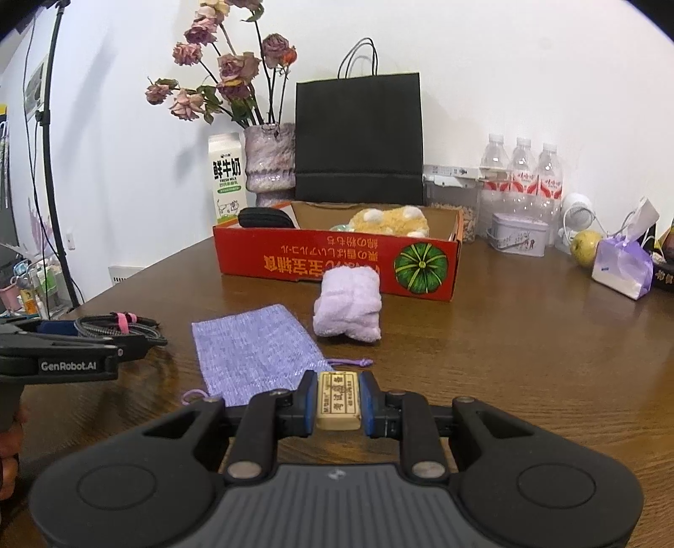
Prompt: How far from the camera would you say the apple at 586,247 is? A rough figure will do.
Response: That's 41 cm.

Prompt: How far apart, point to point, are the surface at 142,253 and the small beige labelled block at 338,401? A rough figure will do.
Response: My estimate is 114 cm.

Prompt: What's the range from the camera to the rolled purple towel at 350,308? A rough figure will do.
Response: The rolled purple towel at 350,308 sits about 25 cm away.

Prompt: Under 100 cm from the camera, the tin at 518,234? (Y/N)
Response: Y

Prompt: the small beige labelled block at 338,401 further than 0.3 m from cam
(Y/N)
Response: N

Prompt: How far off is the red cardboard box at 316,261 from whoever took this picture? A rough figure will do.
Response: About 37 cm from the camera.

